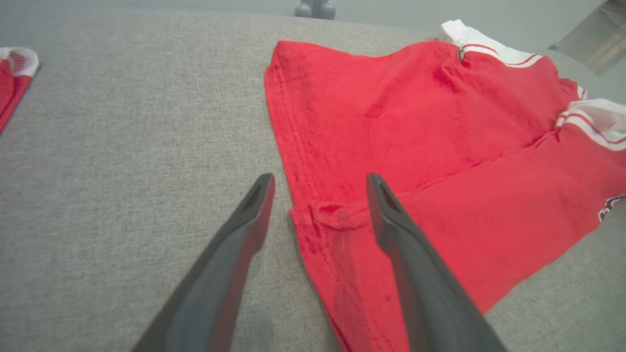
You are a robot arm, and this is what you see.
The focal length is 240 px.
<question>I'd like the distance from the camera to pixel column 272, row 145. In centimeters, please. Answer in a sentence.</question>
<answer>Along the camera's viewing axis, pixel column 272, row 145 is 16.4 centimeters out.</answer>
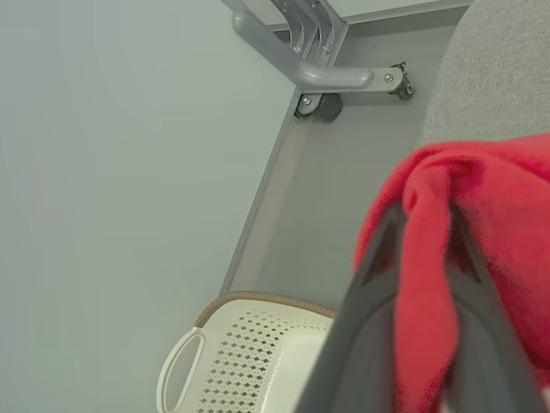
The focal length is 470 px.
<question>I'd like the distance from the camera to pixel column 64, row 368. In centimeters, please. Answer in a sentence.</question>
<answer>Along the camera's viewing axis, pixel column 64, row 368 is 62.7 centimeters out.</answer>
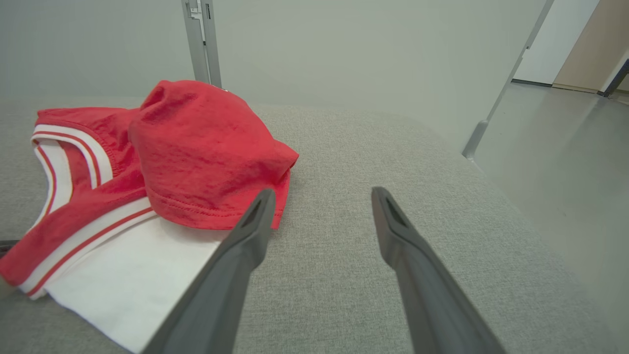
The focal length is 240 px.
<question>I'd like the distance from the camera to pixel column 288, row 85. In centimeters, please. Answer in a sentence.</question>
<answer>Along the camera's viewing axis, pixel column 288, row 85 is 76.9 centimeters out.</answer>
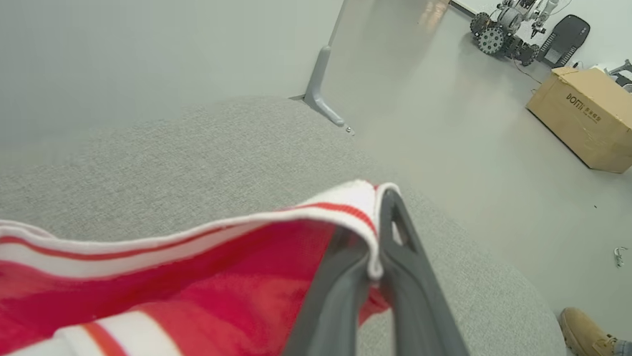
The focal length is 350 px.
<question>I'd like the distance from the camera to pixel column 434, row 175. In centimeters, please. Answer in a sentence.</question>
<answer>Along the camera's viewing axis, pixel column 434, row 175 is 117.9 centimeters out.</answer>
